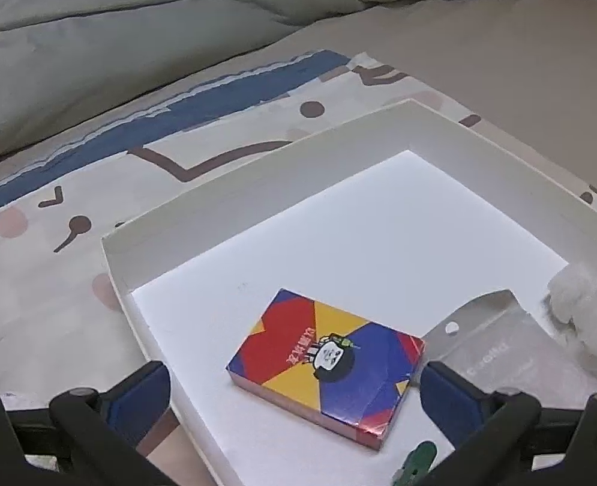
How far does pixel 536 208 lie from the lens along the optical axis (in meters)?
0.293

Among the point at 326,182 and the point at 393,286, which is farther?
the point at 326,182

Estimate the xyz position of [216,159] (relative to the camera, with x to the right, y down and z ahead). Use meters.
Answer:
(-0.070, -0.071, 0.375)

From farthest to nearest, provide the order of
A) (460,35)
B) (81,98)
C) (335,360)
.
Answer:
(460,35), (81,98), (335,360)

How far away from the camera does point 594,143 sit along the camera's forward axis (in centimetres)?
40.8

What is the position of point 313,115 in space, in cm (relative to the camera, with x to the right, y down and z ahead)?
(1.5, -12.4, 42.4)

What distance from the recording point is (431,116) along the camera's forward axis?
34.4cm

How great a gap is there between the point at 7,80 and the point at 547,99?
65.1 centimetres

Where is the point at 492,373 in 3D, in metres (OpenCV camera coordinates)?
(0.097, 0.064, 0.201)

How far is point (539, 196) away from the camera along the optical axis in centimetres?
28.7

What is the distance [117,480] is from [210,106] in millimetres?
433

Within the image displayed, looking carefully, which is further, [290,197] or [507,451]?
[290,197]

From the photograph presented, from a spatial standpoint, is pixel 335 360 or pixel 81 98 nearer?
pixel 335 360

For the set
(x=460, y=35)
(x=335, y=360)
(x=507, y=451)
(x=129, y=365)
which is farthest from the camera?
(x=460, y=35)

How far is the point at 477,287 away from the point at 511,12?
689 mm

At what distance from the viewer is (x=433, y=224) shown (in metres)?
0.317

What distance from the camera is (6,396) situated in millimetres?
211

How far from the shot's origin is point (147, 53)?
0.501 metres

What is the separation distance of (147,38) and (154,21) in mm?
27

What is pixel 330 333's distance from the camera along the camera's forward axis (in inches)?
8.98

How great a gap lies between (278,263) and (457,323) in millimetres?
124

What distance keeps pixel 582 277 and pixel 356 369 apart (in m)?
0.150

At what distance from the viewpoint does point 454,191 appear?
0.341 meters
